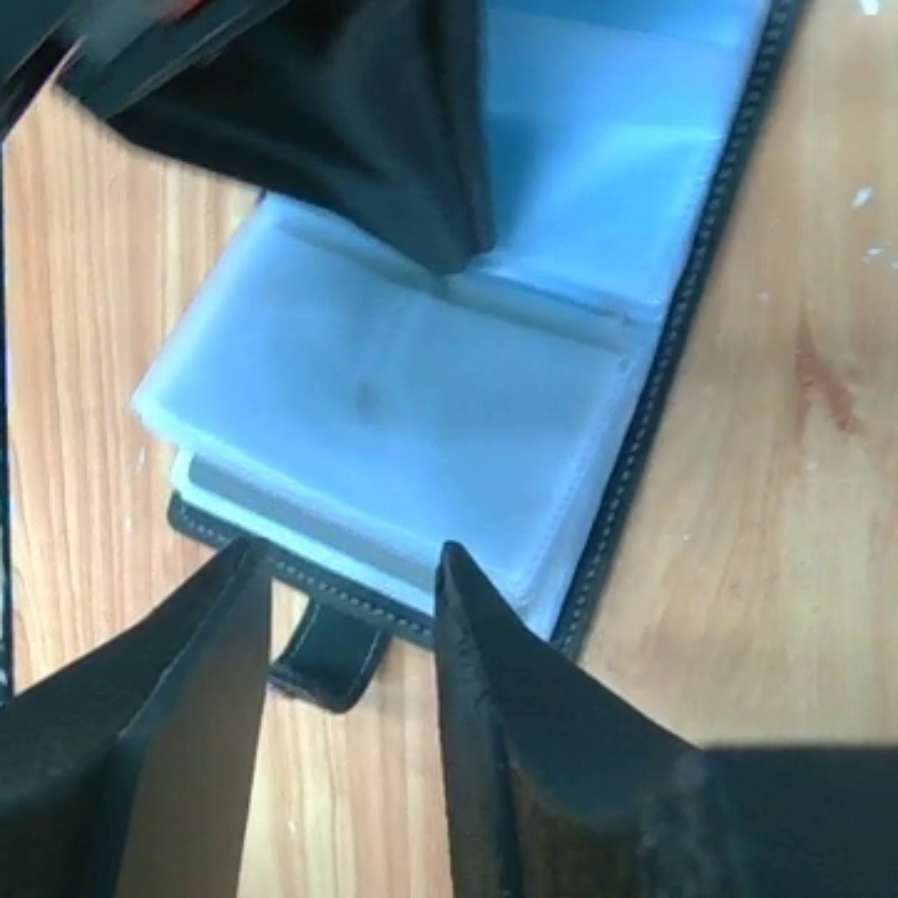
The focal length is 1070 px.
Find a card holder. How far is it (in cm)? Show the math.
Pixel: (399, 409)
Opposite edges: (253, 214), (674, 359)
Size in the image = √((674 - 253)² + (359 - 214)²) = 445 px
Physical size ≈ 9.7 cm
Depth = focal length · physical size / size in the image = 1070 · 9.7 / 445 = 23.3 cm
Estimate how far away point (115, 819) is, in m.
0.07
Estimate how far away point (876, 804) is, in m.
0.03
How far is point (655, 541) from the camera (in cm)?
21.9
